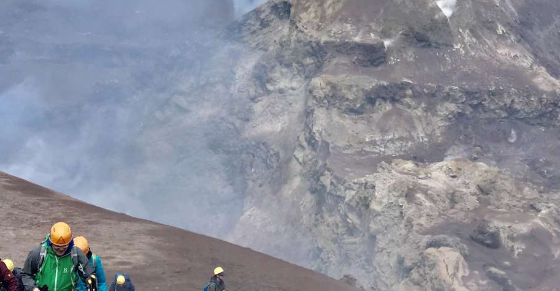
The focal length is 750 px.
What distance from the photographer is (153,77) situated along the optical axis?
63456 mm

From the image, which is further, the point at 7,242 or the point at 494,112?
the point at 494,112

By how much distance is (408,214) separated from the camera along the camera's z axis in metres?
38.0

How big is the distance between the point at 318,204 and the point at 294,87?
540 inches

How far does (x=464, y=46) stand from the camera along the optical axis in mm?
52578

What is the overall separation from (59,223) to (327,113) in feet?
135

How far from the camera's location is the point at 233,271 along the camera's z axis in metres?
21.3

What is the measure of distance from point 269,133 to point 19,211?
3384 cm

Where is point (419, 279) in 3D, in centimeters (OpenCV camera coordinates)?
(642, 614, 3416)

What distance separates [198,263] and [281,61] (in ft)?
123

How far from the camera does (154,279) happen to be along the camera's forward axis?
18908 mm

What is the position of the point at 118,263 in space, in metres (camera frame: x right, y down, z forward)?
(-4.18, 3.06, 19.54)

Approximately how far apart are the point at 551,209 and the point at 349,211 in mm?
10683

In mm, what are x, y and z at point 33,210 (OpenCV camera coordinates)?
(-7149, 1885, 22041)

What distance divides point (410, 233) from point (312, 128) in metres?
13.3

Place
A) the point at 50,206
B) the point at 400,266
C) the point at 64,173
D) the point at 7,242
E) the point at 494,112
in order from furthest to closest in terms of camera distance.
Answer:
the point at 64,173 → the point at 494,112 → the point at 400,266 → the point at 50,206 → the point at 7,242

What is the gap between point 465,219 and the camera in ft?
127

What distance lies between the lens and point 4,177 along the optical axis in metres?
24.7

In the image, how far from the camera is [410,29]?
5281cm

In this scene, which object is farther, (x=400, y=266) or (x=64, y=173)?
(x=64, y=173)

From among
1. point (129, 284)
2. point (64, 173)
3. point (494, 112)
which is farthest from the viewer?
point (64, 173)

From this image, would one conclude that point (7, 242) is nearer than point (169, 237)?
Yes

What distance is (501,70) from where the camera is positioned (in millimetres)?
51688
